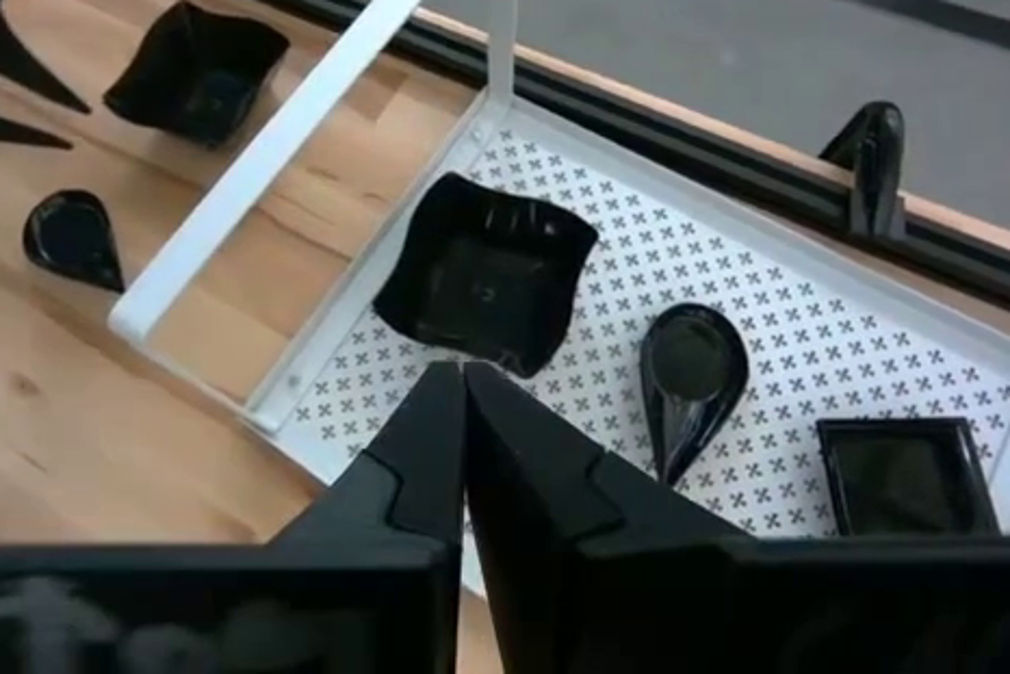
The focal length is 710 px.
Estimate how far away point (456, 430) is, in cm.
8.0
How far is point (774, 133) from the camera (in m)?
1.35
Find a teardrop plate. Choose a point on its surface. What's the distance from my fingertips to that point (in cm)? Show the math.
Where the fingertips would meet: at (477, 401), depth ≈ 10.9 cm
Teardrop plate: at (688, 365), depth ≈ 33.5 cm
Ahead = object depth - fingertip depth = 33.5 - 10.9 = 22.6 cm
Right of the fingertips ≈ 12.2 cm
Down from the fingertips ≈ 2.1 cm
Straight-line distance = sqrt(ahead^2 + right^2 + down^2) = sqrt(22.6^2 + 12.2^2 + 2.1^2) = 25.8 cm
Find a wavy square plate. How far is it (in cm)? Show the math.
Position in the image: (482, 282)
Edges: (406, 245), (572, 303)
Size in pixels = sqrt((572 - 406)^2 + (303 - 245)^2) = 176 px
Actual size ≈ 8.6 cm
Distance = focal length * actual size / size in pixels = 710 * 8.6 / 176 = 34.7 cm
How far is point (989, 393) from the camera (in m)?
0.33
